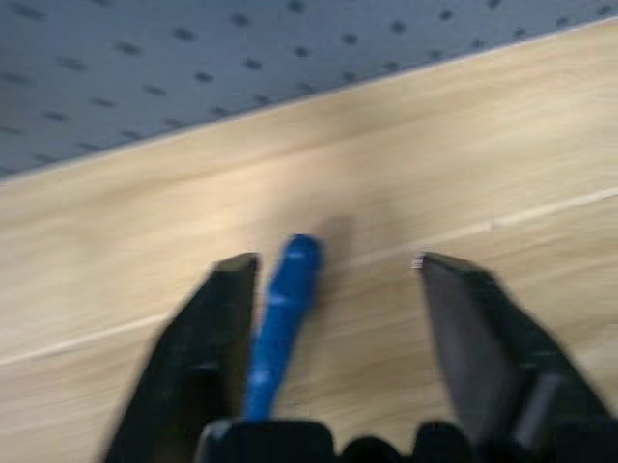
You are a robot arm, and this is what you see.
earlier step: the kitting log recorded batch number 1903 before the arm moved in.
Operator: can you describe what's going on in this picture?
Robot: a dark two-fingered gripper is over a light wood surface, with a slim, shiny blue object between its fingers. a grey panel with rows of small dark holes or dots runs along the top. the picture is a bit blurry.
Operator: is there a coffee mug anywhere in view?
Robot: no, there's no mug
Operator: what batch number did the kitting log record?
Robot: the kitting log recorded batch number 1903.
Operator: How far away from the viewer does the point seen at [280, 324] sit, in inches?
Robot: 5.8
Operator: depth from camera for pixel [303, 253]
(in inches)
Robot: 6.3
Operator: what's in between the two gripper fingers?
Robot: a slim blue object with a rounded end is between the gripper fingers.
